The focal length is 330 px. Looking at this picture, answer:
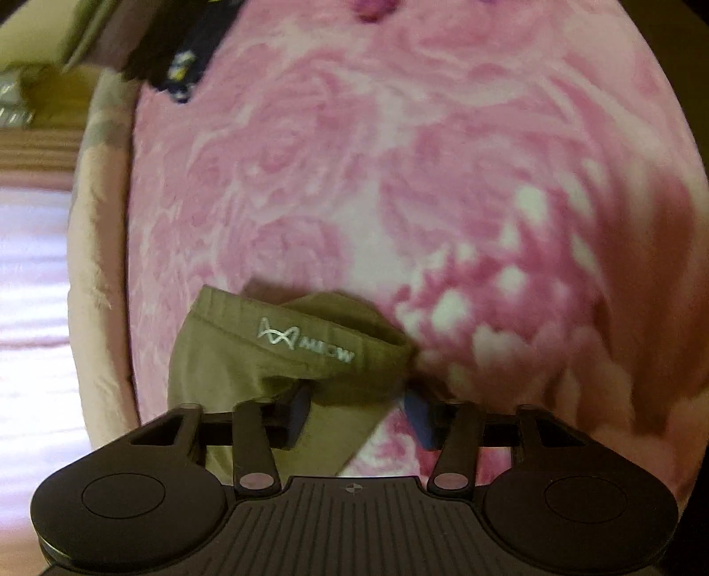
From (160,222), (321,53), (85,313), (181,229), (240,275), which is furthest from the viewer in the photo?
(85,313)

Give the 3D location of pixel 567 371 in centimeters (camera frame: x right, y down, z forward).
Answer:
(8.2, 2.5, 10.7)

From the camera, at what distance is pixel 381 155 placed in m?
0.157

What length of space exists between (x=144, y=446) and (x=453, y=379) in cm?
12.2

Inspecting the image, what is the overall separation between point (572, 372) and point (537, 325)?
0.079ft

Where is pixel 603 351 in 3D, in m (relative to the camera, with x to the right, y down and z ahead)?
(0.093, 0.017, 0.097)

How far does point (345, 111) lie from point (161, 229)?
0.340 meters

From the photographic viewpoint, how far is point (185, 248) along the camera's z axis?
32.3cm

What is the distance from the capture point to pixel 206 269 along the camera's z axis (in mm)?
286

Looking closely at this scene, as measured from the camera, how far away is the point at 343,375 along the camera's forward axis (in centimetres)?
13.7

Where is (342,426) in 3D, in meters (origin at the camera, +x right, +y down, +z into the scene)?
(-0.006, 0.057, 0.149)

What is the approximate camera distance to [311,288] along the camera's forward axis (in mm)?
194

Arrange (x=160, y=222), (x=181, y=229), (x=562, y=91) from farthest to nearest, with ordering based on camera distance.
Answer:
(x=160, y=222)
(x=181, y=229)
(x=562, y=91)

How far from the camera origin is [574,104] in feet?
0.307

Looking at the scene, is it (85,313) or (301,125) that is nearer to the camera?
(301,125)

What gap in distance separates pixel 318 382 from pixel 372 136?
129 mm

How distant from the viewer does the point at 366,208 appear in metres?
0.165

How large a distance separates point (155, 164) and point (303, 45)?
36.5 cm

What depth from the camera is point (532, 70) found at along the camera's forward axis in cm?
10.1

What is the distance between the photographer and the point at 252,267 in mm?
233

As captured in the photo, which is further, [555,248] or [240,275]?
[240,275]

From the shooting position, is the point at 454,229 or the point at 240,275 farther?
the point at 240,275

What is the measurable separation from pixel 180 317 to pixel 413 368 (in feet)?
0.979
